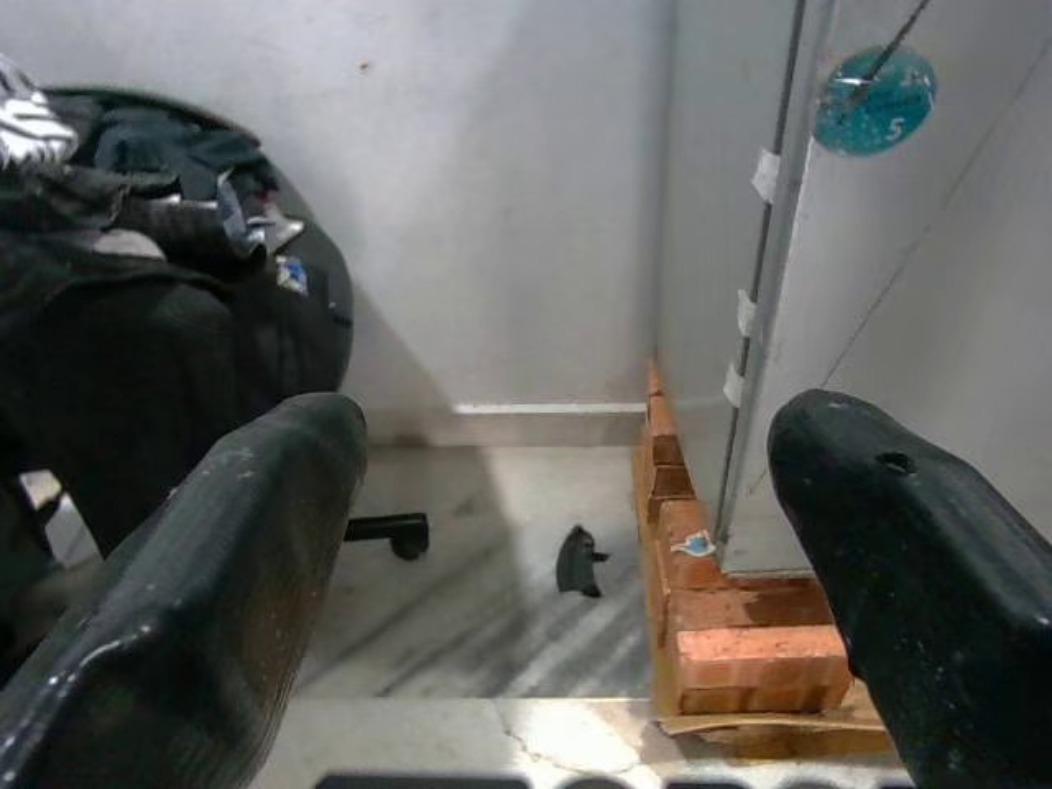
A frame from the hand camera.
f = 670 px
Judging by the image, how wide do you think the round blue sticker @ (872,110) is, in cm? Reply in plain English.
The breadth of the round blue sticker @ (872,110) is about 7.2cm.
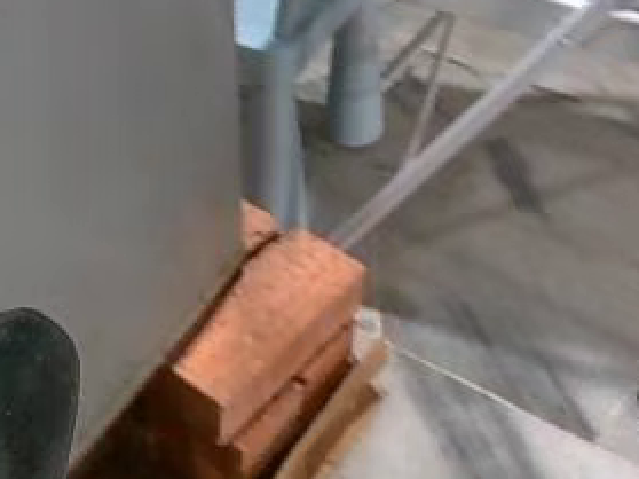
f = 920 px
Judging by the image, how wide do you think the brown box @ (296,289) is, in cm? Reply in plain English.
The breadth of the brown box @ (296,289) is about 8.9cm.
